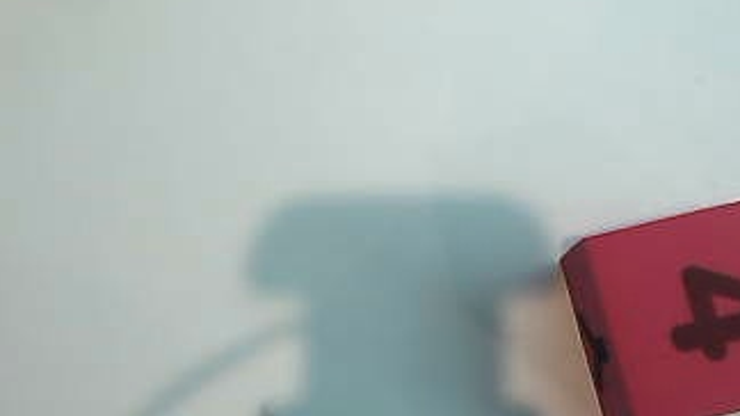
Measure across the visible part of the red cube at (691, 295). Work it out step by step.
True size ~ 4.9 cm
Endpoints: (672, 217), (721, 414)
Size in the image = sqrt((721 - 672)**2 + (414 - 217)**2) = 203 px
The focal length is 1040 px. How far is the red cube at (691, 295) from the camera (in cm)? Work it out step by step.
Depth = focal length * true size / size in the image = 1040 * 4.9 / 203 = 25.1 cm
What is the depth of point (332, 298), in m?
0.31
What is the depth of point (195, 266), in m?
0.32
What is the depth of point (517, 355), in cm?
30.9
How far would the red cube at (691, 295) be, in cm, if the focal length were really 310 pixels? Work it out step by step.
Depth = focal length * true size / size in the image = 310 * 4.9 / 203 = 7.5 cm
